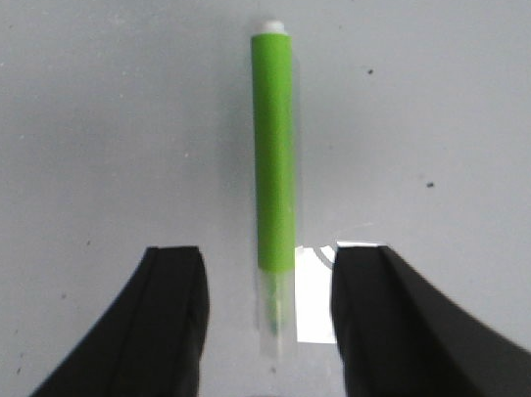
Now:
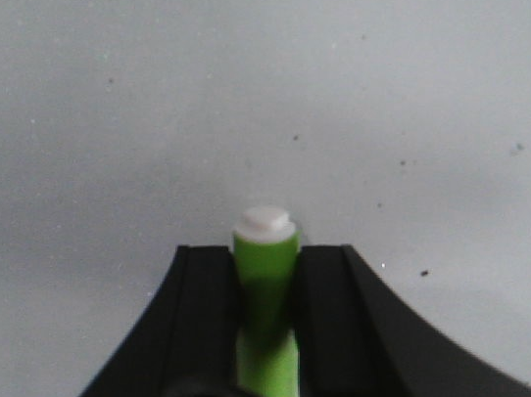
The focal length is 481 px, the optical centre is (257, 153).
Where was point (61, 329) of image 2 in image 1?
[142, 117]
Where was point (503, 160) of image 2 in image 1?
[413, 0]
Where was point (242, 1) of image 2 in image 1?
out of view
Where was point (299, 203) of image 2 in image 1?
[290, 31]
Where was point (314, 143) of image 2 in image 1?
out of view
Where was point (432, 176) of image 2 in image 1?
[371, 12]
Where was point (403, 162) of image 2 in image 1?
[352, 3]
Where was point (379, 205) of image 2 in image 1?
[339, 31]
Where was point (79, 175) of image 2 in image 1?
[155, 16]
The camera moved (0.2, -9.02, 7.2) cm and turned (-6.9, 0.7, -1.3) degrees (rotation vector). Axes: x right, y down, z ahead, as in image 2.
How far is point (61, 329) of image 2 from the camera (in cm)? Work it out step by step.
In image 1: (142, 117)
Lens distortion: small
Without the rotation = (142, 117) rotated by (6.9, -0.7, 1.3) degrees = (135, 55)
Shift in y = 55 − 329 = -274 px
Pixels from centre = 55 − 153 = -98 px
Depth = (focal length × move down − pixels from centre × move ahead) / shift = (481 × (-9.02) − (-98) × 7.2) / (-274) = (-4338.62 − (-705.6)) / (-274) = -3633.02 / (-274) = 13.3 cm
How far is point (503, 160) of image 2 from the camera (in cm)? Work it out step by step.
In image 1: (413, 0)
Lens distortion: small
Without the rotation = (413, 0) rotated by (6.9, -0.7, 1.3) degrees = (418, -62)
Shift in y = -62 − 160 = -222 px
Pixels from centre = -62 − 153 = -215 px
Depth = (focal length × move down − pixels from centre × move ahead) / shift = (481 × (-9.02) − (-215) × 7.2) / (-222) = (-4338.62 − (-1548)) / (-222) = -2790.62 / (-222) = 12.6 cm
